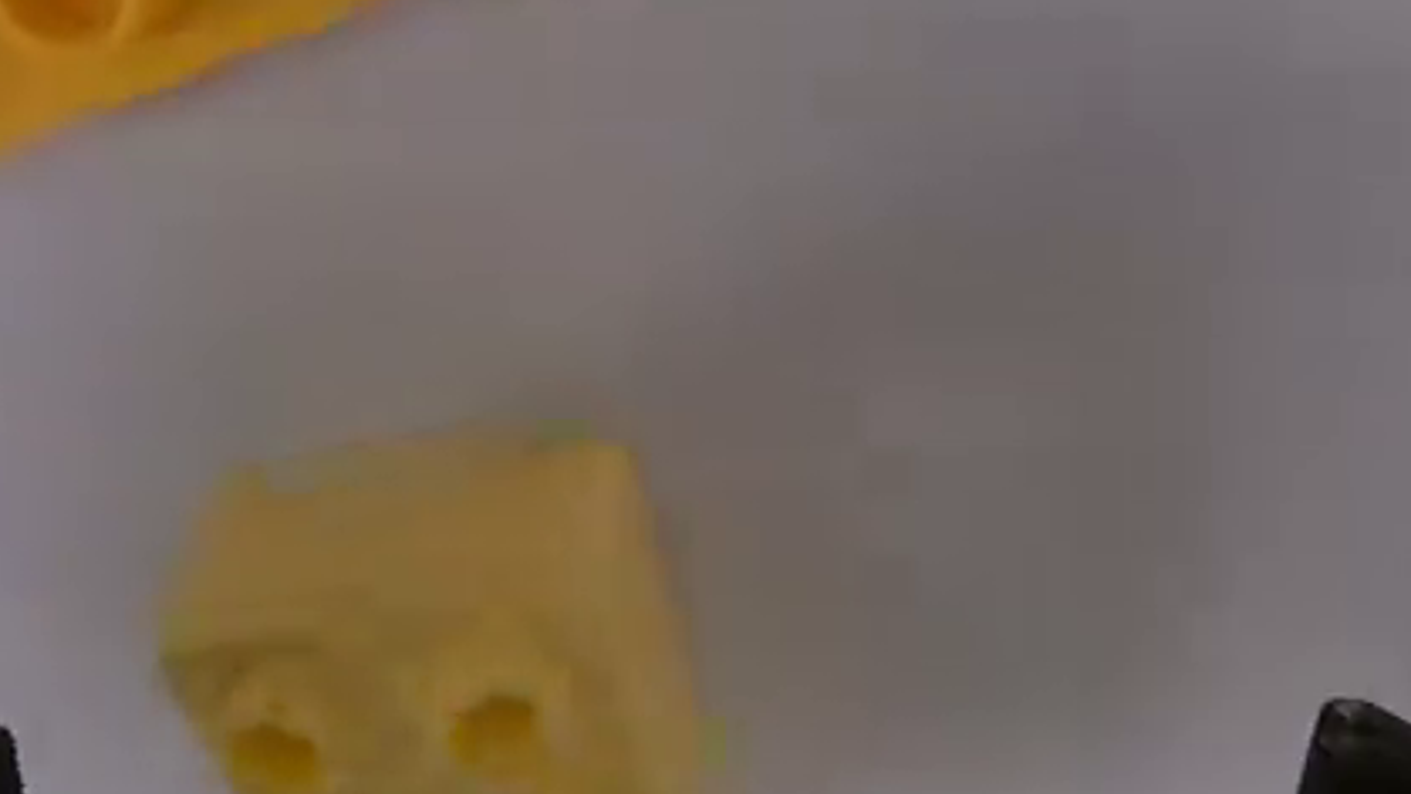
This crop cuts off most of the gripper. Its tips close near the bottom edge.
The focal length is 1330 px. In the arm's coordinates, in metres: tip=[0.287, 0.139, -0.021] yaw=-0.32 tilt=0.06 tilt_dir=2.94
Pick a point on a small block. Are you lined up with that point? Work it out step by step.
Small block: pixel (450, 707)
Where the gripper would land: (659, 781)
Error right in the image ≈ -0.014 m
Error up in the image ≈ 0.008 m
Image right, in the arm's axes = (cos(yaw), sin(yaw)) = (cos(-0.32), sin(-0.32)) = (0.949, -0.315)
Image up, in the arm's axes = (-sin(yaw), cos(yaw)) = (0.315, 0.949)
Move = error right × image right + error up × image up = -0.014 × (0.949, -0.315) + 0.008 × (0.315, 0.949) = (-0.011, 0.012) m
Goal = tip + move = (0.287, 0.139) + (-0.011, 0.012) = (0.276, 0.151) m
Distance to move = √((-0.011)² + 0.012²) = 0.016 m
Lined up (within 0.02 m)? 0.016 < 0.02, so yes
